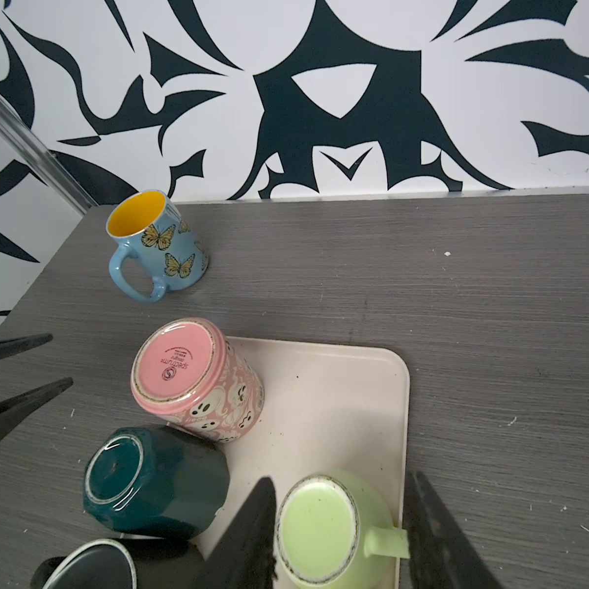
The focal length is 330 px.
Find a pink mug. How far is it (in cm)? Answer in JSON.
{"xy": [179, 365], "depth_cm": 29.6}
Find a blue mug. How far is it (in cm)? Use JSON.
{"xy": [156, 244], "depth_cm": 43.4}
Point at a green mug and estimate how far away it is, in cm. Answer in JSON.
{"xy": [320, 529], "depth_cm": 21.7}
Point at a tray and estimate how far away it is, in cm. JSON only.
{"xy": [349, 387], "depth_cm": 37.2}
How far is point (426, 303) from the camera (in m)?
0.414
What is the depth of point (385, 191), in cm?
56.5
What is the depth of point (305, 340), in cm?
41.9
